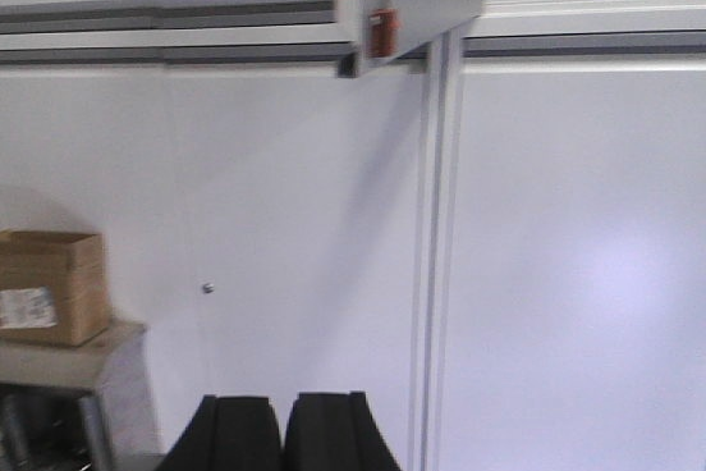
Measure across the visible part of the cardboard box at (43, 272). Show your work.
Real size ≈ 24.2 cm
Edge pixels: (43, 232), (43, 342)
Size in the image = 342 - 232 = 110 px
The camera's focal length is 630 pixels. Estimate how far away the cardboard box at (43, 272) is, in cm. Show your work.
Depth = focal length · real size / size in the image = 630 · 24.2 / 110 = 138.6 cm
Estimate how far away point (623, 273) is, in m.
0.974
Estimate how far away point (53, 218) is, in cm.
138.5
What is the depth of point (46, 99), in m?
1.246
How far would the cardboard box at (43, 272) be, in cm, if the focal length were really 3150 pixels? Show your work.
Depth = focal length · real size / size in the image = 3150 · 24.2 / 110 = 693.0 cm
